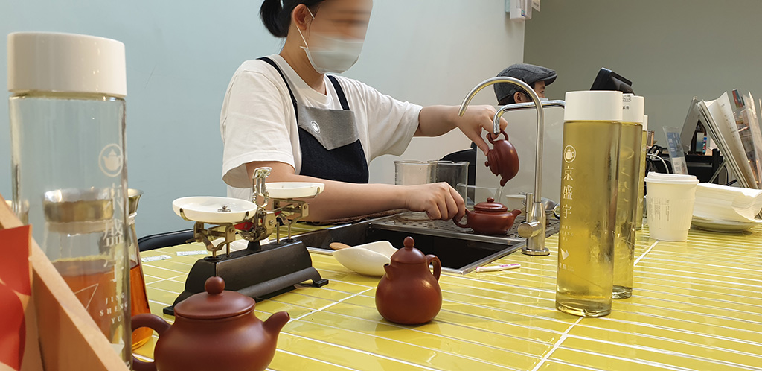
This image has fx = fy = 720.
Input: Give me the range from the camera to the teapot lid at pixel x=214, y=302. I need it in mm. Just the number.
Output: 579
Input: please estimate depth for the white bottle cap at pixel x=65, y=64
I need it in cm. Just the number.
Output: 43.7
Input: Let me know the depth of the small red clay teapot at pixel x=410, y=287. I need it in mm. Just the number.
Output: 732
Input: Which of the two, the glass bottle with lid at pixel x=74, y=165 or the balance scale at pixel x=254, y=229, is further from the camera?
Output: balance scale
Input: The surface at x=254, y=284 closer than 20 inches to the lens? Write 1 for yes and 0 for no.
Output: 0
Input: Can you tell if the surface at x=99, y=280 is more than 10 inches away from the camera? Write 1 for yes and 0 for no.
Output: 1
